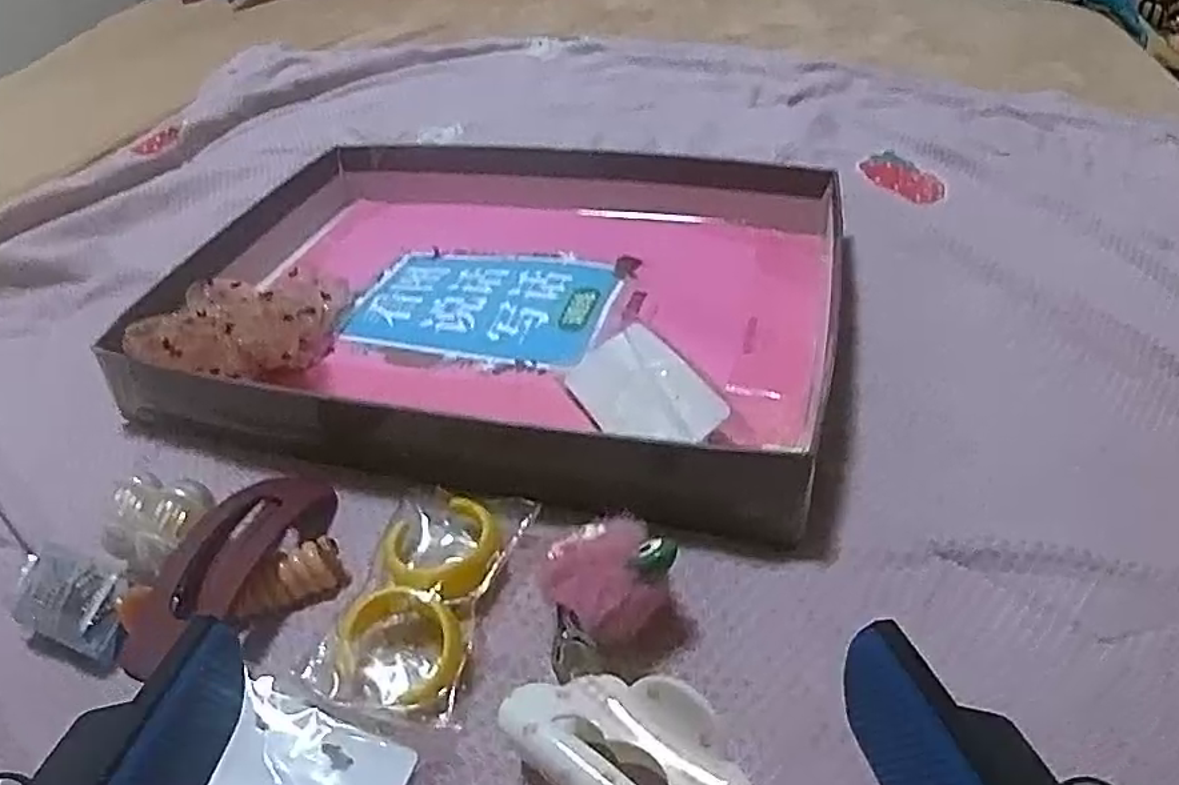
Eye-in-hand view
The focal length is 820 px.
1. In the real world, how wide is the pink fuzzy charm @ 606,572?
3.4 centimeters
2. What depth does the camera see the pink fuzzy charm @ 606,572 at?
22.3 centimeters
